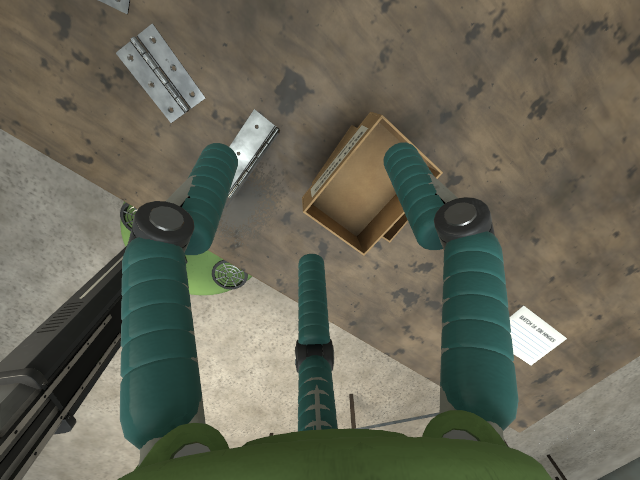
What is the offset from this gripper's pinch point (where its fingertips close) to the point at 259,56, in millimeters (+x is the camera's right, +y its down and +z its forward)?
(-58, -174, 177)

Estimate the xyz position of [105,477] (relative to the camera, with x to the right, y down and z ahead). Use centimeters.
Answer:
(-148.0, 163.9, 208.9)

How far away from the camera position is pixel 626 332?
1.727 feet

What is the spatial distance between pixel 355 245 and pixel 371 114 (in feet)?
0.420

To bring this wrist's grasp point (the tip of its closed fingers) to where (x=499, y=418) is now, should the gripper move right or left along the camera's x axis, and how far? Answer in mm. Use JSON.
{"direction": "right", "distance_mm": 36}

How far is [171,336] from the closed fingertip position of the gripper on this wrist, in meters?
0.080

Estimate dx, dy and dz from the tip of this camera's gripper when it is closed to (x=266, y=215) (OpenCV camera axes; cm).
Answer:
(-6.4, -1.9, 25.3)

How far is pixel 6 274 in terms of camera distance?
136.6 cm

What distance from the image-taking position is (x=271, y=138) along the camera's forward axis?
0.336 metres

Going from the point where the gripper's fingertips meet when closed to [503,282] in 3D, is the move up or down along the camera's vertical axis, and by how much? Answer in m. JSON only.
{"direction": "down", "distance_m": 0.022}

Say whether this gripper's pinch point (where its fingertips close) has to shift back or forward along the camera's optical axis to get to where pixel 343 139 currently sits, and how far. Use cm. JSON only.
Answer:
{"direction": "forward", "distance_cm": 20.9}

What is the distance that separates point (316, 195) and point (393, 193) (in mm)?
97

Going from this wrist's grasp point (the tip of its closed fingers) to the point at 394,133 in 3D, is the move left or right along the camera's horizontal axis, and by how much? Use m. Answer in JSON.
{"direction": "right", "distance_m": 0.073}

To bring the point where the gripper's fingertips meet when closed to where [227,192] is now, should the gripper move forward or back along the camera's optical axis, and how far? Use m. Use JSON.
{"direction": "back", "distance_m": 0.026}

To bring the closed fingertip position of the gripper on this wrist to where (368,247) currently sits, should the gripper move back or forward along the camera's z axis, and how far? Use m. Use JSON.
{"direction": "forward", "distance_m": 0.183}

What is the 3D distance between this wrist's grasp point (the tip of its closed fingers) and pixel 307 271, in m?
0.035

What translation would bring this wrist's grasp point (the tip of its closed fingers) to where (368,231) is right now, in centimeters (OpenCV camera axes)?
(5.7, 0.3, 20.3)

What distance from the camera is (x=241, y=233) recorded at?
0.390 m

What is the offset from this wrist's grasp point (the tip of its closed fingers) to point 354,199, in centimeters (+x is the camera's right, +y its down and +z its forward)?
(4.1, -3.2, 20.0)

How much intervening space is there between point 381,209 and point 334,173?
88 mm
